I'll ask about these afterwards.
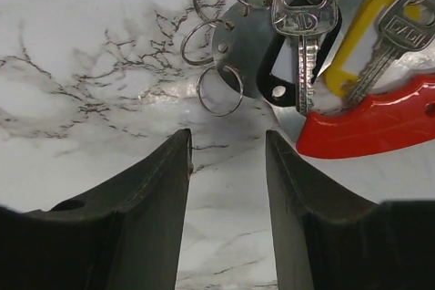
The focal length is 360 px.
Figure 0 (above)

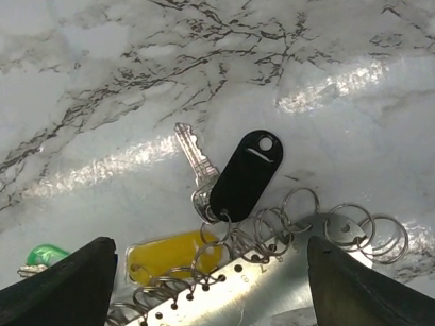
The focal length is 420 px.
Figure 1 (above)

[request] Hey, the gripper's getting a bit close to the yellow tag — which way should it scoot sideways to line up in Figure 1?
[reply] Left.
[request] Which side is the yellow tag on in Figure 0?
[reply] Right.
